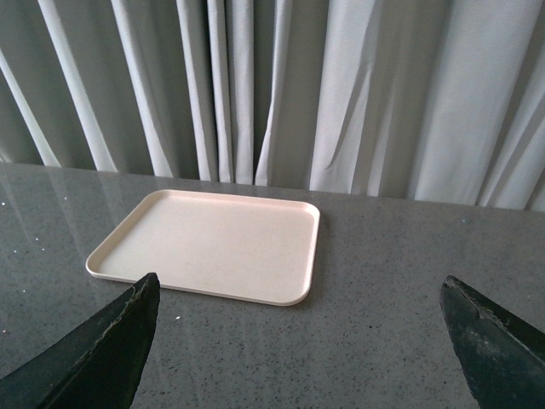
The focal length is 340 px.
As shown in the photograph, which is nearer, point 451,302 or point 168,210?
point 451,302

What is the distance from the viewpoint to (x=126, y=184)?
26.50 inches

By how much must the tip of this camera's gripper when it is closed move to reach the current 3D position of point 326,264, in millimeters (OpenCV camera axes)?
(65, 54, 363)

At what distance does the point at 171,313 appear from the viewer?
1.299ft

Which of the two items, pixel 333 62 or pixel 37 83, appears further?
pixel 37 83

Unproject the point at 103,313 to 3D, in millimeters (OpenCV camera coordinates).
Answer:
(-40, 24, 79)

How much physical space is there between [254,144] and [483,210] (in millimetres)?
414

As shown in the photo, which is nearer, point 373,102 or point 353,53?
point 353,53

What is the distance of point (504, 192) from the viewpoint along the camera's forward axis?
0.553 m

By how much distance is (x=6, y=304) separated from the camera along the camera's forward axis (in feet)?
1.349

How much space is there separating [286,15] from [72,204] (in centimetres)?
48.3

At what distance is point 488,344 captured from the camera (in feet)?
0.260

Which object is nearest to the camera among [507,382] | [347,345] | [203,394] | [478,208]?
[507,382]

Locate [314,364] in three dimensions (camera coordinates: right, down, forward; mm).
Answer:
(42, 157, 339)

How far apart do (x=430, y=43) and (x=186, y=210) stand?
1.494 ft

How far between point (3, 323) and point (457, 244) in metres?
0.597

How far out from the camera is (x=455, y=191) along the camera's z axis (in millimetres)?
568

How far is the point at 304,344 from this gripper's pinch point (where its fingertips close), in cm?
28.6

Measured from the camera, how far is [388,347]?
354 mm

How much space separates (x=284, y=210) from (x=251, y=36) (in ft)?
0.905

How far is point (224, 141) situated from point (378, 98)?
27.0cm

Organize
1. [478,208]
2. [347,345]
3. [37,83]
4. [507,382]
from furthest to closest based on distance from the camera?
[37,83] > [478,208] > [347,345] > [507,382]

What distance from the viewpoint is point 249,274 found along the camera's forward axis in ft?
1.468

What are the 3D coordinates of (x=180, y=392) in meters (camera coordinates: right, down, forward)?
(-0.086, 0.173, 0.316)

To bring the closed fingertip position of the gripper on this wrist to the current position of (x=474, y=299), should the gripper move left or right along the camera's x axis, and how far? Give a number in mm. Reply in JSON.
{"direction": "right", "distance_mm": 43}

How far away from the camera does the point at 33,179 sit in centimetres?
69.6

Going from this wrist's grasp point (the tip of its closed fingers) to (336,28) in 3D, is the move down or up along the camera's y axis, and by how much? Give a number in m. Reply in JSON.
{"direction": "up", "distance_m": 0.265}
